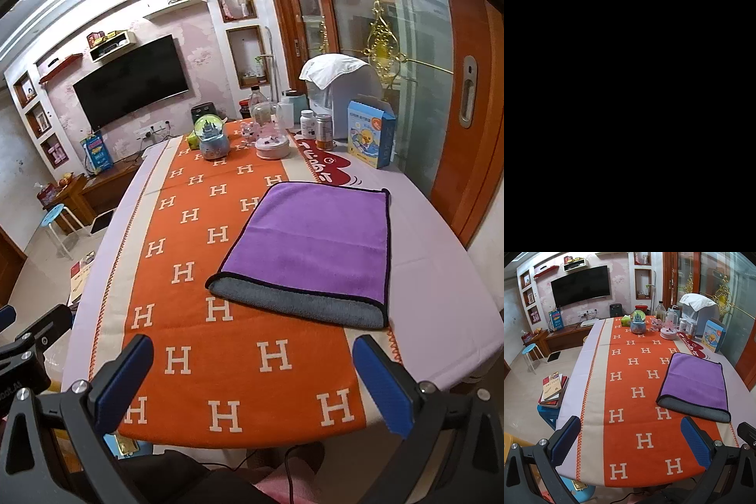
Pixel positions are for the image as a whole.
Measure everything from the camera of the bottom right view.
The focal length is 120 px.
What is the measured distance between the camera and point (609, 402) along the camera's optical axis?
0.40 m

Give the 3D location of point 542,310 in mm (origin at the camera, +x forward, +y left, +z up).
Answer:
(1725, 1845, 1467)

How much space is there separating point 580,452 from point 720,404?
517 millimetres

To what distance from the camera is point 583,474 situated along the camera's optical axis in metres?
0.23

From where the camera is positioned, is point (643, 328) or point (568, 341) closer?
point (643, 328)

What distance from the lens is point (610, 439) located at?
31.2cm

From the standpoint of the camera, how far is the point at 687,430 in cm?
9.4

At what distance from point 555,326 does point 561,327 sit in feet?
0.50

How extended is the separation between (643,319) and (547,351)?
7.376ft

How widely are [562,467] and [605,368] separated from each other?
0.43 metres

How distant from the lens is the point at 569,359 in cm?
189.3

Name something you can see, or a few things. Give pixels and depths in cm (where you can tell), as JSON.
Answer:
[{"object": "snow globe", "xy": [638, 322], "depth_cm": 69.8}, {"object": "green tissue box", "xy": [626, 321], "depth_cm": 80.9}, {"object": "white pill bottle", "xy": [682, 325], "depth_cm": 73.9}, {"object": "clear bottle", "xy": [660, 310]}, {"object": "amber jar", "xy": [691, 330], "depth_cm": 66.2}, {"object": "blue carton", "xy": [714, 336], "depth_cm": 56.2}]

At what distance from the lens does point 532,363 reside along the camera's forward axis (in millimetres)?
1964

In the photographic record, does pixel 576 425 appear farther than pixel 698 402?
No

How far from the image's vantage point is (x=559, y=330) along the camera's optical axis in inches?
81.39

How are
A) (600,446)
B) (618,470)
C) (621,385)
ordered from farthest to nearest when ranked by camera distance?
(621,385)
(600,446)
(618,470)

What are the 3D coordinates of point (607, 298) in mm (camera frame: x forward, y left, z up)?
(1888, 426, 1519)

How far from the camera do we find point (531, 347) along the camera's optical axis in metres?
1.52
